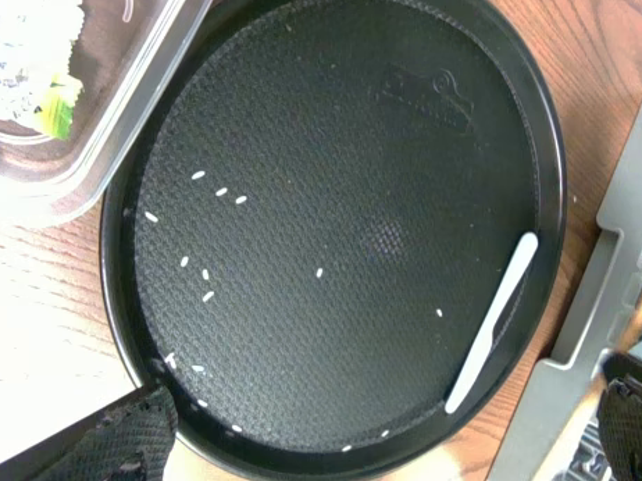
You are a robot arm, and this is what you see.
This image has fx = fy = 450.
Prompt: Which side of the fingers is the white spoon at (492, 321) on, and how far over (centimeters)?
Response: right 9.4 centimeters

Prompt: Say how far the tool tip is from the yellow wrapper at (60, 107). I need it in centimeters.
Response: 18.5 centimeters

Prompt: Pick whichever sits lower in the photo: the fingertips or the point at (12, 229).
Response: the fingertips

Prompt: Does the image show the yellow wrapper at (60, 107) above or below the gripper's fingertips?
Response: above

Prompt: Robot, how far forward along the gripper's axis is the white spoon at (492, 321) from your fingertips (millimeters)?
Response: 262 millimeters

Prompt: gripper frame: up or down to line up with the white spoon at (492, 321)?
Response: down

